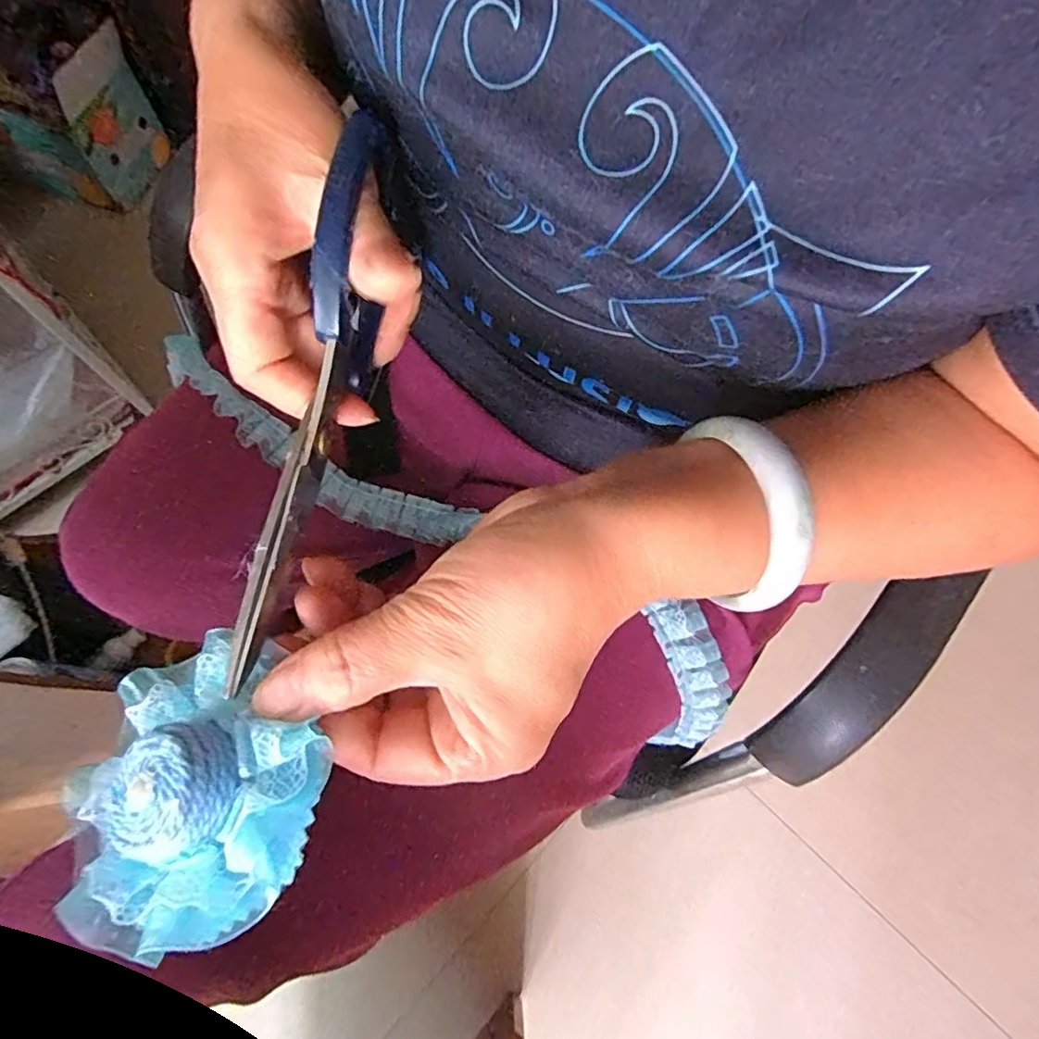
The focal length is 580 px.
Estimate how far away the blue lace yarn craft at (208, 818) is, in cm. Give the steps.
Opposite edges: (208, 632), (208, 951)
True span ≈ 8.5 cm
Span in the image = 951 − 632 = 319 px
Depth = focal length × true span ÷ span in the image = 580 × 8.5 ÷ 319 = 15.5 cm
